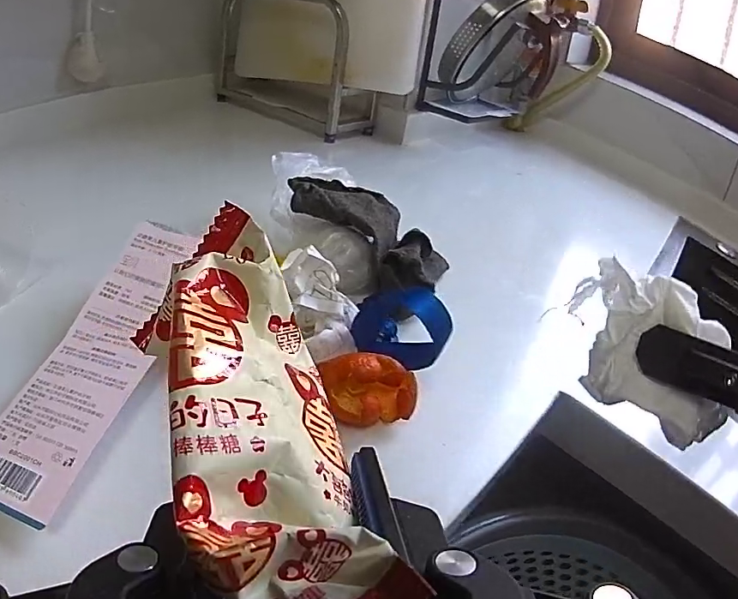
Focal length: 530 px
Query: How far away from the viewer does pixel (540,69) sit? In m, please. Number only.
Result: 0.577
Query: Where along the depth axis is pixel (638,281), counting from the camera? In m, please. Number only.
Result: 0.182
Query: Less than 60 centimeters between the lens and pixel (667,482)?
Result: Yep.
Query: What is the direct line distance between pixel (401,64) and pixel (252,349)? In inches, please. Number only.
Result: 18.9
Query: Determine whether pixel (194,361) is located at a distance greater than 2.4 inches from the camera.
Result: Yep.
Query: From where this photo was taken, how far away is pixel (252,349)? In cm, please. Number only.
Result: 10.7
